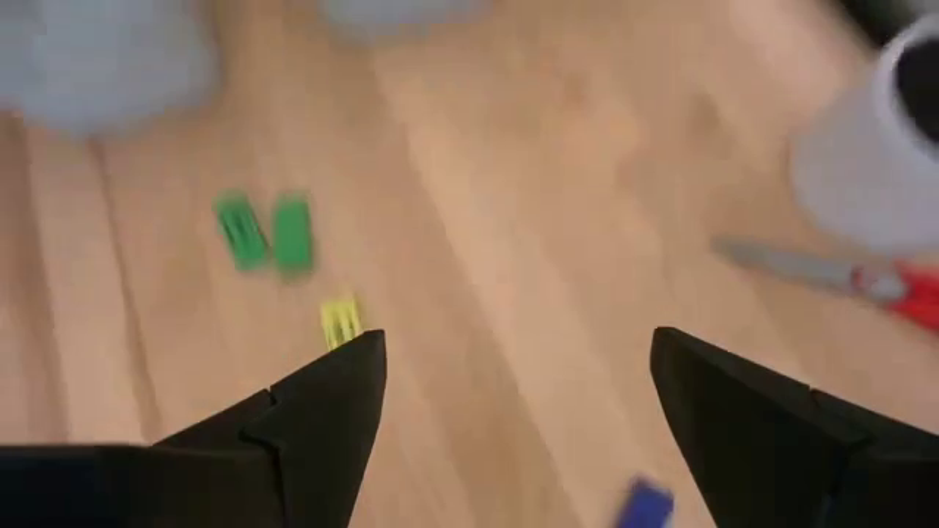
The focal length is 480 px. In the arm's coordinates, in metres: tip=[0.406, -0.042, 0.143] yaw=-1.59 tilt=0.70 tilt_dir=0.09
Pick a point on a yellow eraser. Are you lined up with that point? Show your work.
Yellow eraser: at (341, 319)
Where the gripper would land if lowered straight down: (516, 395)
Offset right in the image ≈ -0.098 m
Offset up in the image ≈ 0.041 m
Image right, in the arm's axes = (cos(yaw), sin(yaw)) = (cos(-1.59), sin(-1.59)) = (-0.019, -1.000)
Image up, in the arm's axes = (-sin(yaw), cos(yaw)) = (1.000, -0.019)
Move = offset right * image right + offset up * image up = -0.098 * (-0.019, -1.000) + 0.041 * (1.000, -0.019) = (0.043, 0.097) m
Target = tip + move = (0.406, -0.042) + (0.043, 0.097) = (0.449, 0.055) m
Distance to move = sqrt(0.043^2 + 0.097^2) = 0.106 m
Lined up (within 0.02 m)? 0.106 >= 0.02, so no
